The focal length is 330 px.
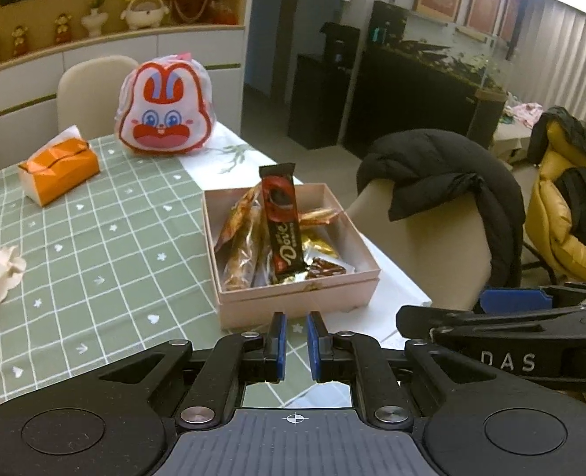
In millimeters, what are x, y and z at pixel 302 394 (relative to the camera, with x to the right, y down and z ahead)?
(10, 168, 325)

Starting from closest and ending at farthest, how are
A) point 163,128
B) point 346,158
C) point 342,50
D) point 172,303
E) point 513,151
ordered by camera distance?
point 172,303
point 163,128
point 342,50
point 346,158
point 513,151

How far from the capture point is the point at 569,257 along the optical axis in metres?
1.202

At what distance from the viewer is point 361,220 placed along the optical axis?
0.902 m

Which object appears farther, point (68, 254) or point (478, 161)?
point (478, 161)

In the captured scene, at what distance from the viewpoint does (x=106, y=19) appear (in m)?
1.105

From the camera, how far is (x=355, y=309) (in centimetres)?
42.3

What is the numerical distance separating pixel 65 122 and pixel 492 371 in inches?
54.76

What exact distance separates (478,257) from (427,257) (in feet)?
0.507

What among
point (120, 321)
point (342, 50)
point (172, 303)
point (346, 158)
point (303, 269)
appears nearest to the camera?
point (120, 321)

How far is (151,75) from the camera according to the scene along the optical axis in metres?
0.552

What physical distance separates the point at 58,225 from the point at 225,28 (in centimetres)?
127.6

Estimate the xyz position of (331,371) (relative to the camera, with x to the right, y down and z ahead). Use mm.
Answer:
(12, 42, 98)

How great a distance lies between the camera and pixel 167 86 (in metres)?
0.573

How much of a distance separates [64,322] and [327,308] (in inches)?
13.47

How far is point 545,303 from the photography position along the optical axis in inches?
6.27

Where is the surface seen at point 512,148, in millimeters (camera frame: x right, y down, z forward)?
(2348, -955, 2848)

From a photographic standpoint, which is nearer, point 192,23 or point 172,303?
point 172,303

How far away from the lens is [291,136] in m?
2.664

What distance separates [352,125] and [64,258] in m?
2.473

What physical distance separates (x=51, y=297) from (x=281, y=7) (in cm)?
333.3

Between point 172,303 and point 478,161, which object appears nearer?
point 172,303

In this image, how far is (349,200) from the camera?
208.7 centimetres
